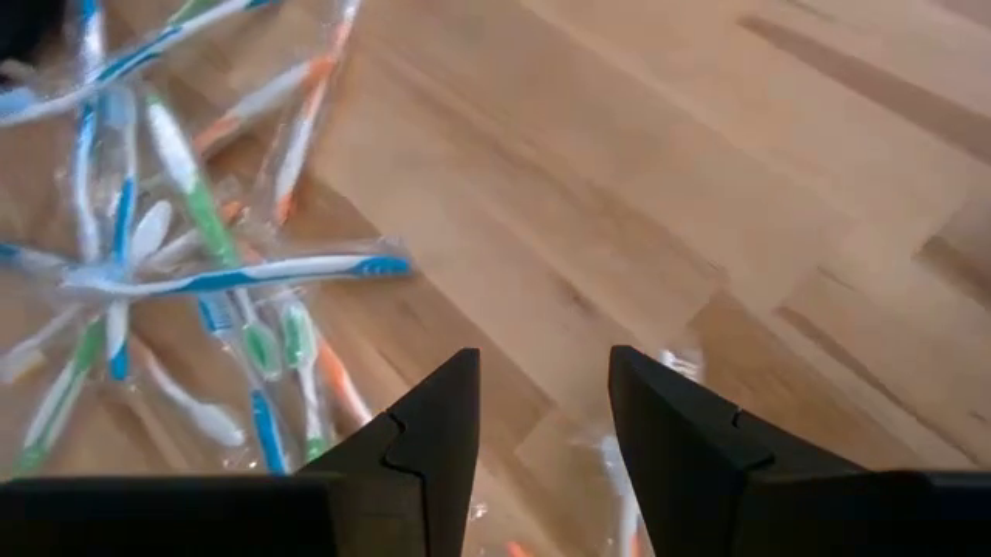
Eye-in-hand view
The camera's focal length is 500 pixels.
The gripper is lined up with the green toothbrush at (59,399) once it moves 27.1 cm to the left and 11.3 cm down.
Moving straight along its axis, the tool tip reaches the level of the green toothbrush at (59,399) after 14.9 cm.
